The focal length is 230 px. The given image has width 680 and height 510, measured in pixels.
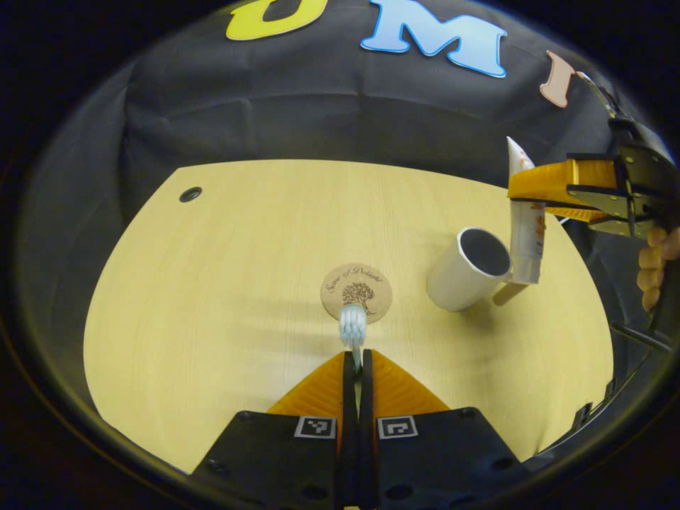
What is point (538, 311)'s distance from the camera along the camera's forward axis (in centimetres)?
30.9

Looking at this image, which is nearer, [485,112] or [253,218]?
[253,218]

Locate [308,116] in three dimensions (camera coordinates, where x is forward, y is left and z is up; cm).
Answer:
(60.6, 11.5, 51.7)

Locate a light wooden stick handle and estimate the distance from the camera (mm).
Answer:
(508, 292), 265 mm

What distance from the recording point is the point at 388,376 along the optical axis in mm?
102

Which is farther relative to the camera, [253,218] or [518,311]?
[253,218]

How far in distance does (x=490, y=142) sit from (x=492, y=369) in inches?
32.14

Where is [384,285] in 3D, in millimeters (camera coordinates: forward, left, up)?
(347, -70, -56)

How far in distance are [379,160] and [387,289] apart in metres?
0.581

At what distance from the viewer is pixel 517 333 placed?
28.5 cm

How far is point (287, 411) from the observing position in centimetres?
7.0

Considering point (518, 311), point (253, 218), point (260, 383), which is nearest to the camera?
point (260, 383)

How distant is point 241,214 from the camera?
1.454 feet

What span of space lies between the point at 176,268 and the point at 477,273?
0.493 m

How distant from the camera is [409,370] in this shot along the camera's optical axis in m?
0.261

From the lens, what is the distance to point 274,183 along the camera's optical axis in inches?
20.57

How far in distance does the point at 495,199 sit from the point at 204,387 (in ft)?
2.836

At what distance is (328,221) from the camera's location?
439 millimetres
